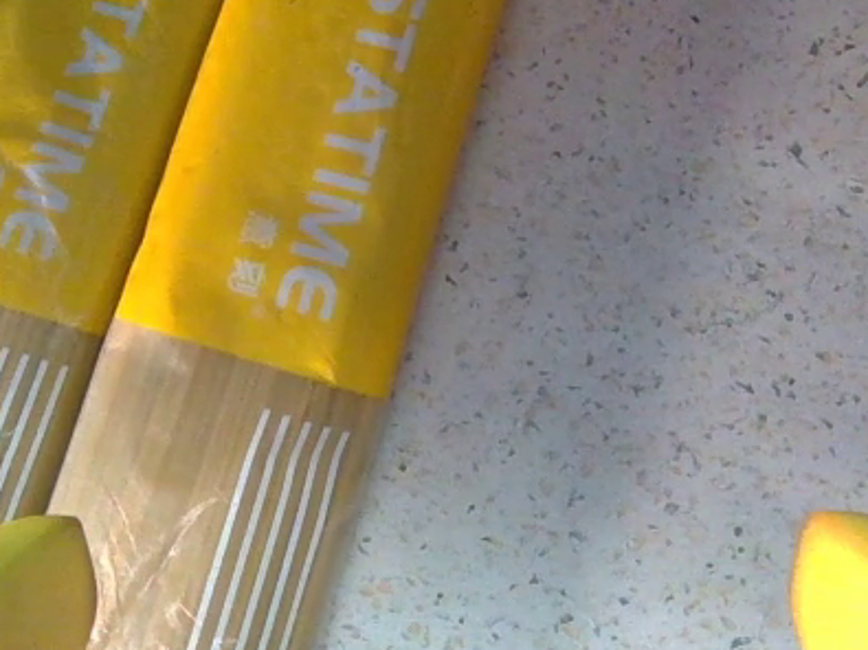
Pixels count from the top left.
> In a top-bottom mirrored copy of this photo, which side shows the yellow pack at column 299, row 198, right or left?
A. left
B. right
A. left
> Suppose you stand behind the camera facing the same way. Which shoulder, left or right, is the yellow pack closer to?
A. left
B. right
A. left
